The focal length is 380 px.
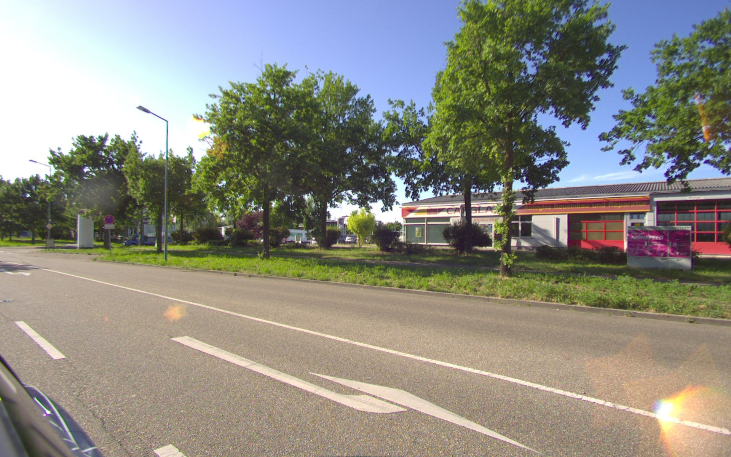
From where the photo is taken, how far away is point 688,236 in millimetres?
14259

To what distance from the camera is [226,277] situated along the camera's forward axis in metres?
15.9

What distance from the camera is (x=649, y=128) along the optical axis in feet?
52.4

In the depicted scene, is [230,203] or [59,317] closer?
[59,317]

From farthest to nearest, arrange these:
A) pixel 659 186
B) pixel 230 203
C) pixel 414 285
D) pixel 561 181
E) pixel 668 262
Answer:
1. pixel 659 186
2. pixel 230 203
3. pixel 561 181
4. pixel 668 262
5. pixel 414 285

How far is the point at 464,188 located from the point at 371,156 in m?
9.74

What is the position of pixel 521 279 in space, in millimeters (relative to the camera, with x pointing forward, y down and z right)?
(11308, 1523, 4813)

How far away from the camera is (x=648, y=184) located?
99.2 ft

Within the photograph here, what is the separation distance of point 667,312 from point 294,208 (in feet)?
45.2

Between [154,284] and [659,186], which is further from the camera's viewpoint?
[659,186]

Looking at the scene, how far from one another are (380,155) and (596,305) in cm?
2089

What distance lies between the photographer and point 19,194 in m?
56.6

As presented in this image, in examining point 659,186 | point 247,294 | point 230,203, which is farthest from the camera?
point 659,186

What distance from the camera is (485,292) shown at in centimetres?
1022

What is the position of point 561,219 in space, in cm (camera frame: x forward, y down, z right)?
(2854, -56, 1512)

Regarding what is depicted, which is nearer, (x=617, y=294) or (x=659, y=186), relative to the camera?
(x=617, y=294)

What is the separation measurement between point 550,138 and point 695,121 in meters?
7.82

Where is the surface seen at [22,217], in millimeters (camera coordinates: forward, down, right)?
(55764, -1399, -49542)

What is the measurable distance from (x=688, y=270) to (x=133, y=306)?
60.3ft

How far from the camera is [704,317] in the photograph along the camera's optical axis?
7419 millimetres

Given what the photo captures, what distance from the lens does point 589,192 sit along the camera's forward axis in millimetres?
28281

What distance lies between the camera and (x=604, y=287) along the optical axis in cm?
990

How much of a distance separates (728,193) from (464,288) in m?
22.9
